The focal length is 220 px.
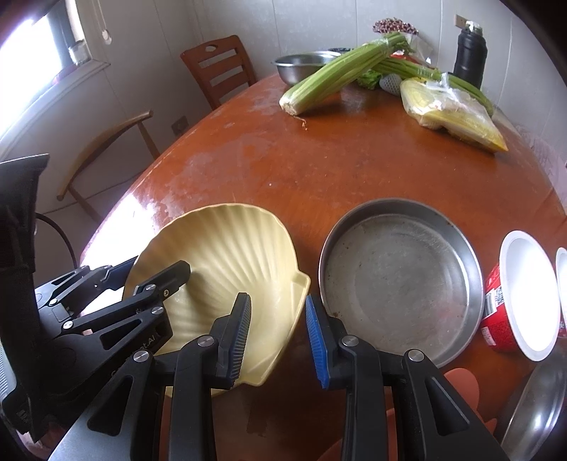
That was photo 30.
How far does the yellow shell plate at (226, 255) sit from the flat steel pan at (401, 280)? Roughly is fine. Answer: Roughly 0.14 metres.
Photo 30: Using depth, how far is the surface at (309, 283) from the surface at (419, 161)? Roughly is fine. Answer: Best guess: 0.22 metres.
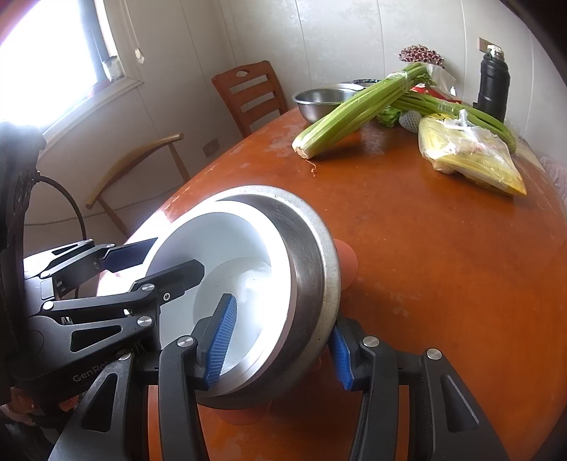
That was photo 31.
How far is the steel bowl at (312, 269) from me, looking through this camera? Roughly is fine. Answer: Approximately 0.10 metres.
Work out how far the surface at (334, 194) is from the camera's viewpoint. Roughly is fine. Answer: I'd say 0.27 metres.
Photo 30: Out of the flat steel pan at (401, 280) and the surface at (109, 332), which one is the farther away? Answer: The flat steel pan at (401, 280), by depth.
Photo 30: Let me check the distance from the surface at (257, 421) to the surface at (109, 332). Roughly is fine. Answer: roughly 0.11 metres
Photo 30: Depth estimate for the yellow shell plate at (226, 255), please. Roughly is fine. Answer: Its depth is about 0.17 metres.
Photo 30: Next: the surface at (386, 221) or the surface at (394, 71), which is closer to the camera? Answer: Looks like the surface at (386, 221).
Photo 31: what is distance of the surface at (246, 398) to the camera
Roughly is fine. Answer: I'd say 0.08 metres.
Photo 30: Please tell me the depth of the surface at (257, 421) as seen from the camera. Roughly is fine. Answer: Close to 0.11 metres.
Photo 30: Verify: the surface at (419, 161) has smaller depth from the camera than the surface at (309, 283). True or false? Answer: false
